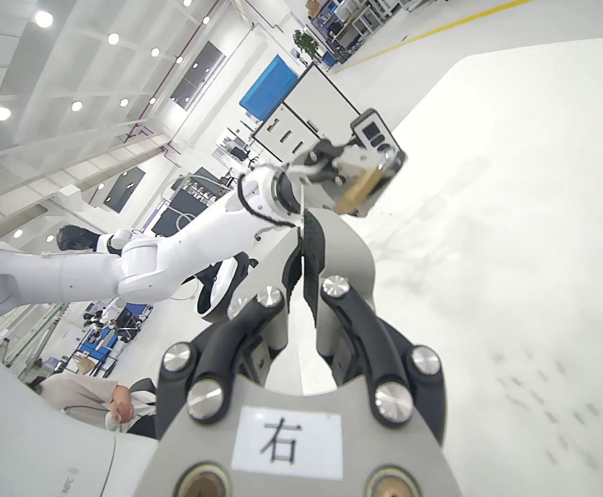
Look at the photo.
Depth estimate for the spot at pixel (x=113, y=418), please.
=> about 47 in
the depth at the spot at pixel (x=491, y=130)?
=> about 13 in
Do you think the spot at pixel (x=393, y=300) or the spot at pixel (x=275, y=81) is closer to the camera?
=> the spot at pixel (x=393, y=300)
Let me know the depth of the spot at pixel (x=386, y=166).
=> about 8 in
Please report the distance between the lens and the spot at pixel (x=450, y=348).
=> about 10 in
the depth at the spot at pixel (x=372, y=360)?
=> about 3 in
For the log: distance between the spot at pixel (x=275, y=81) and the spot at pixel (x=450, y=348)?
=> about 88 in
